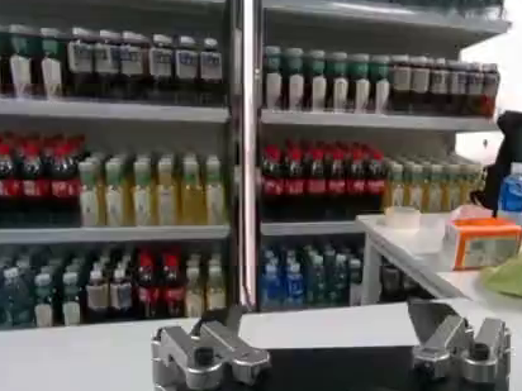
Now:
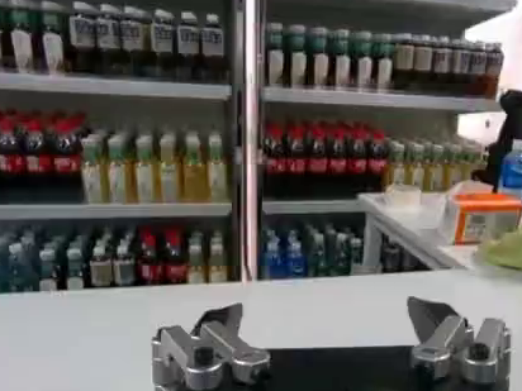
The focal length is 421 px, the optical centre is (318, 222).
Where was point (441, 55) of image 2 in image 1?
[438, 76]
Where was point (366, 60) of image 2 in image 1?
[364, 81]
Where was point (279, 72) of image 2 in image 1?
[277, 95]
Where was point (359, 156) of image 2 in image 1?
[357, 176]
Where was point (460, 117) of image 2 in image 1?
[458, 136]
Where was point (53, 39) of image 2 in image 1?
[52, 65]
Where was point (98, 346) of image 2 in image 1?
[91, 389]
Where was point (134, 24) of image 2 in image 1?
[133, 49]
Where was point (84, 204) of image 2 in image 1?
[81, 227]
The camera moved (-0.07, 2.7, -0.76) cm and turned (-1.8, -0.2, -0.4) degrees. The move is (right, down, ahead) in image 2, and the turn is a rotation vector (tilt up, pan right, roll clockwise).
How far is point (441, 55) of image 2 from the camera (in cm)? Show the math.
In image 1: (438, 76)
Lens distortion: small
Corrected for the turn = (438, 76) rotated by (1.8, 0.2, 0.4) degrees = (442, 62)
Disparity in y = 62 - 55 = 7 px, too small to triangulate
Depth by eye: about 142.1 cm
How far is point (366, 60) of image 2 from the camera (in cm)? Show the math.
In image 1: (364, 81)
Lens distortion: small
Corrected for the turn = (364, 81) rotated by (1.8, 0.2, 0.4) degrees = (367, 66)
Disparity in y = 66 - 60 = 6 px, too small to triangulate
Depth by eye: about 136.3 cm
